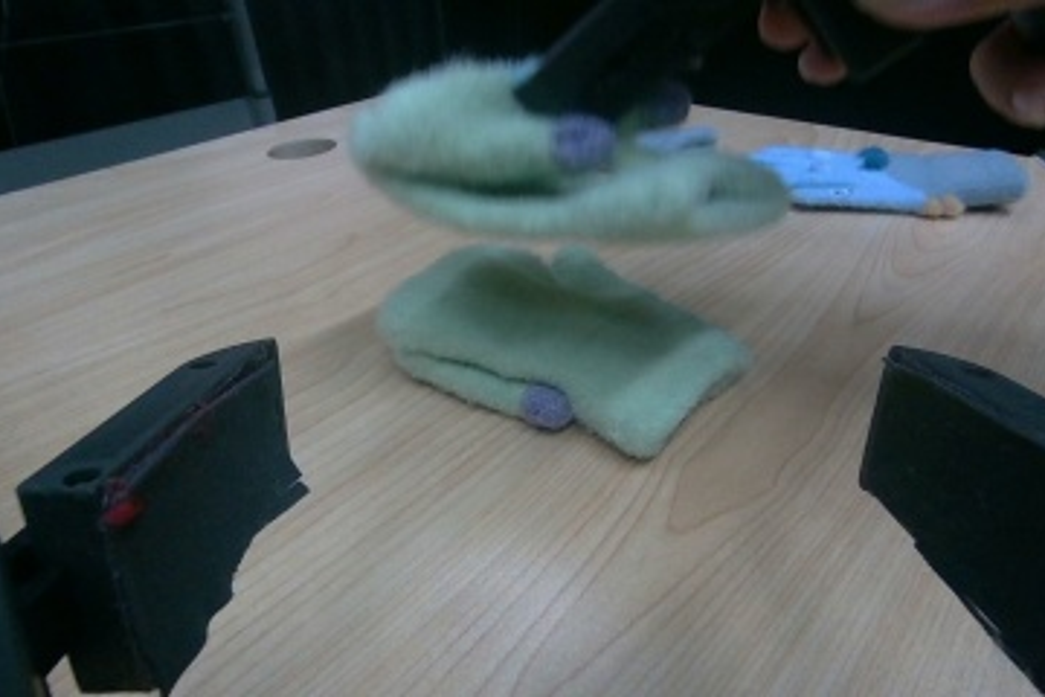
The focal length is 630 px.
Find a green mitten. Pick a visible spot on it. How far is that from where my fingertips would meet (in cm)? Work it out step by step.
Where the fingertips would meet: at (570, 391), depth ≈ 11.4 cm
Green mitten: at (535, 338), depth ≈ 20.4 cm
Ahead = object depth - fingertip depth = 20.4 - 11.4 = 9.0 cm
Right of the fingertips ≈ -0.4 cm
Down from the fingertips ≈ -1.1 cm
Straight-line distance = √(ahead² + right² + down²) = √(9.0² + (-0.4)² + (-1.1)²) = 9.1 cm
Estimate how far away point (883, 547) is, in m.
0.154
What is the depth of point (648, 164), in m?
0.165
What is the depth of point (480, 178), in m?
0.165
